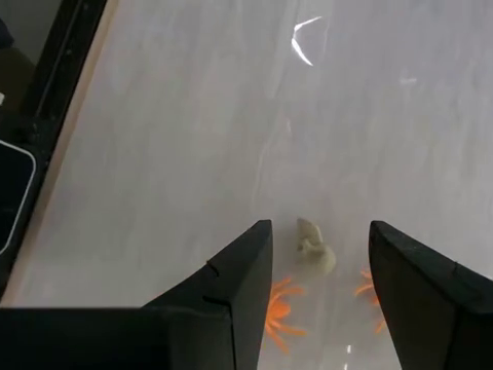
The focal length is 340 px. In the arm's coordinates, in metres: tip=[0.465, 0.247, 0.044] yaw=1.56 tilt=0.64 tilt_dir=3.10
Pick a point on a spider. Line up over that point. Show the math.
Spider: at (279, 307)
Where the gripper would land: (319, 250)
Error right in the picture ≈ -0.017 m
Error up in the picture ≈ -0.023 m
Picture right, in the arm's axes = (cos(yaw), sin(yaw)) = (cos(1.56), sin(1.56)) = (0.011, 1.000)
Picture up, in the arm's axes = (-sin(yaw), cos(yaw)) = (-1.000, 0.011)
Move = error right × picture right + error up × picture up = -0.017 × (0.011, 1.000) + (-0.023) × (-1.000, 0.011) = (0.023, -0.017) m
Target = tip + move = (0.465, 0.247) + (0.023, -0.017) = (0.488, 0.230) m
Distance to move = √(0.023² + (-0.017)²) = 0.029 m
Lined up before moving (within 0.02 m)? 0.029 ≥ 0.02, so no
